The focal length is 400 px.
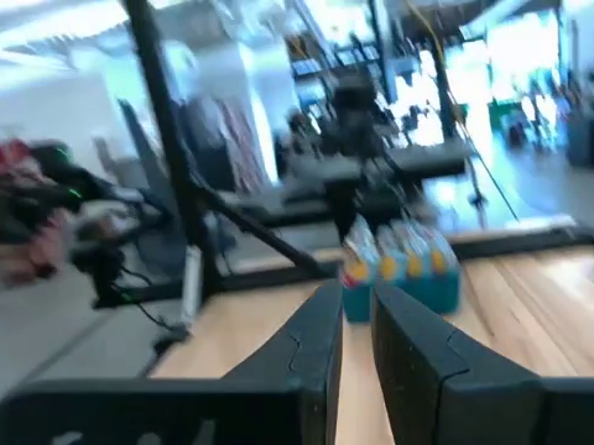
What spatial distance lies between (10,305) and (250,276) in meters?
3.83

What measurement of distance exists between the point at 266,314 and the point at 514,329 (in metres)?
0.39

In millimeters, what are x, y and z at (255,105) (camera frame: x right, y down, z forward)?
(-531, -1521, 5263)

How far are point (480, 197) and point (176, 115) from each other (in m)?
1.04

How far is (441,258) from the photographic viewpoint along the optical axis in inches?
21.49

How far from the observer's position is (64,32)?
14.989 feet

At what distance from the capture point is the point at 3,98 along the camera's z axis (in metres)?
4.60

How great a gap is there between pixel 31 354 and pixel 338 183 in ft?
8.52

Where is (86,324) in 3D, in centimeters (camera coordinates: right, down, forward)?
(-151.7, 73.7, 296.1)

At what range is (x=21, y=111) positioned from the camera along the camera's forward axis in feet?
15.28

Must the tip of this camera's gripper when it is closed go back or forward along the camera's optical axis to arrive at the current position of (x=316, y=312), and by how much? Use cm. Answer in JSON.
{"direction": "back", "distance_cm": 2.6}

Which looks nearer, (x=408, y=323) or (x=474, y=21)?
(x=408, y=323)

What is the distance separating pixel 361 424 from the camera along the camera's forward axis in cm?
40.6

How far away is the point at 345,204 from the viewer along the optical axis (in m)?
1.12

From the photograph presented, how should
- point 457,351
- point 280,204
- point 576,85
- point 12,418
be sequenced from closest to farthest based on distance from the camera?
point 12,418
point 457,351
point 280,204
point 576,85

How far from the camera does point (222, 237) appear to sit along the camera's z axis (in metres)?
0.85

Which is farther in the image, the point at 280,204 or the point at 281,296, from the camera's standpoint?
the point at 280,204

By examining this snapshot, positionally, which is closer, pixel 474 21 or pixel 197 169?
pixel 197 169

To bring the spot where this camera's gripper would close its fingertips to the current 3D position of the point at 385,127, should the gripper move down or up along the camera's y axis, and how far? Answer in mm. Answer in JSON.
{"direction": "up", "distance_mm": 161}

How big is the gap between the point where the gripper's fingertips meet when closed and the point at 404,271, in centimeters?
46.6

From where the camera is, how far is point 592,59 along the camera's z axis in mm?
4255

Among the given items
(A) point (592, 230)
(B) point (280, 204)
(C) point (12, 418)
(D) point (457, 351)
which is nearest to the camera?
(C) point (12, 418)

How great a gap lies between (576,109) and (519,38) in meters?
1.08

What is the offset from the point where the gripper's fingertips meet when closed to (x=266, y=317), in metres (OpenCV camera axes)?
(-0.068, 0.142, 0.580)

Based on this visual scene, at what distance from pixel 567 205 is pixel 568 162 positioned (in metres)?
1.80

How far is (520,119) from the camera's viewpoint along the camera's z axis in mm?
4883

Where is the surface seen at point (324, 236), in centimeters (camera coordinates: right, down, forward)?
(8.1, 4.1, 114.7)
